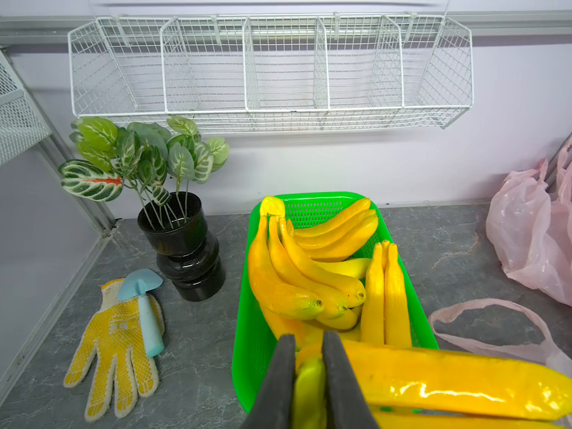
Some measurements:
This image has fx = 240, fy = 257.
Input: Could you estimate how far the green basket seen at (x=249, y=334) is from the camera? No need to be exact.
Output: 343 mm
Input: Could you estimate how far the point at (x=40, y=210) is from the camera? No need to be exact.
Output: 511 mm
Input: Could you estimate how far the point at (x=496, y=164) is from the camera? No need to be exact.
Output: 597 mm
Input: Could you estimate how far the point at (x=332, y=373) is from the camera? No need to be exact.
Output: 72 mm
